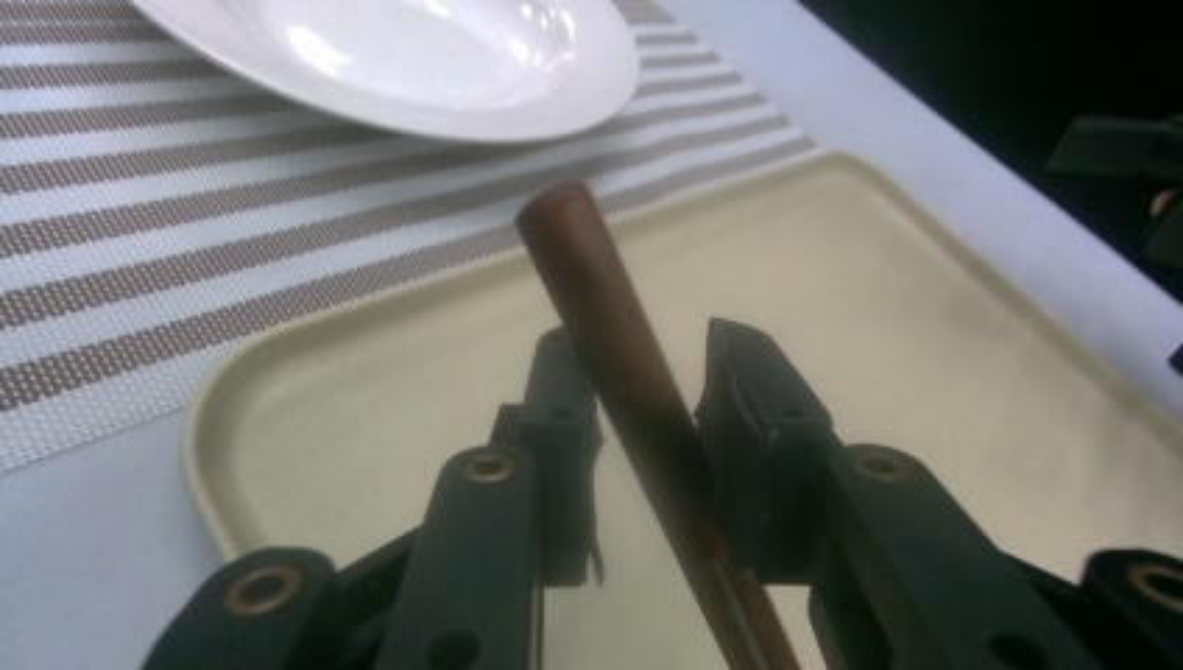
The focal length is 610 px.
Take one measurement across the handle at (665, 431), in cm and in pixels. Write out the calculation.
Actual span: about 1.1 cm
Edge pixels: (626, 451), (691, 419)
Apparent span = sqrt((691 - 626)^2 + (451 - 419)^2) = 72 px
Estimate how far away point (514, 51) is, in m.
0.30
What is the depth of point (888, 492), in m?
0.07
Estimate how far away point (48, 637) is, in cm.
11.7
